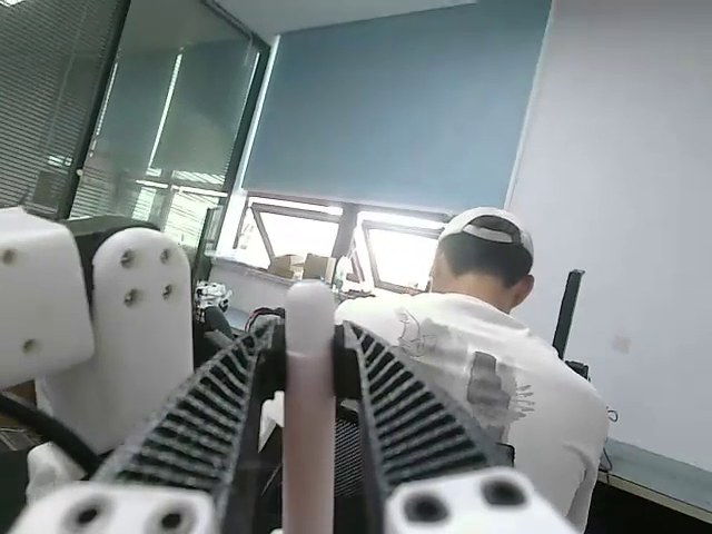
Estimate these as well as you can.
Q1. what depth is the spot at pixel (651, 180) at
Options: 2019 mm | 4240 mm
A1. 2019 mm

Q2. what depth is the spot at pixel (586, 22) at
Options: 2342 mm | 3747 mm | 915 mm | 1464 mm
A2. 2342 mm

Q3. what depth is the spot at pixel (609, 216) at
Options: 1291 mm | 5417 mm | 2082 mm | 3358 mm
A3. 2082 mm

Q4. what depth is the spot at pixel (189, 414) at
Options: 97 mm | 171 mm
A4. 97 mm

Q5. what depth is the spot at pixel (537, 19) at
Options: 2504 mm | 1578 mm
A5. 2504 mm

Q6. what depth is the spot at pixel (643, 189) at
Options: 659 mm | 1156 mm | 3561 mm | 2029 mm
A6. 2029 mm

